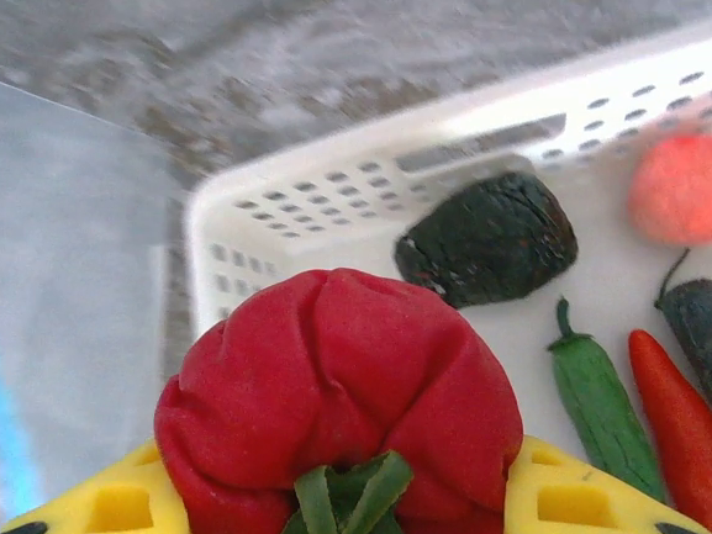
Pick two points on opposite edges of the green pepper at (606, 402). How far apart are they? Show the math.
Physical span ≈ 2.4 cm
Opposite edges: (571, 419), (626, 393)
Span in pixels = √((626 - 571)² + (419 - 393)²) = 61 px
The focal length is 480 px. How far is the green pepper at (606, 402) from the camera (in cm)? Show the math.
Distance from the camera = focal length · physical span / span in pixels = 480 · 2.4 / 61 = 18.9 cm
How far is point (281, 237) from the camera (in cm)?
26.4
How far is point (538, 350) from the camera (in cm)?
23.1
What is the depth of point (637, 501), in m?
0.067
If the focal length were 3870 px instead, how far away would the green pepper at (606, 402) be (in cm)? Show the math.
Distance from the camera = focal length · physical span / span in pixels = 3870 · 2.4 / 61 = 152.3 cm
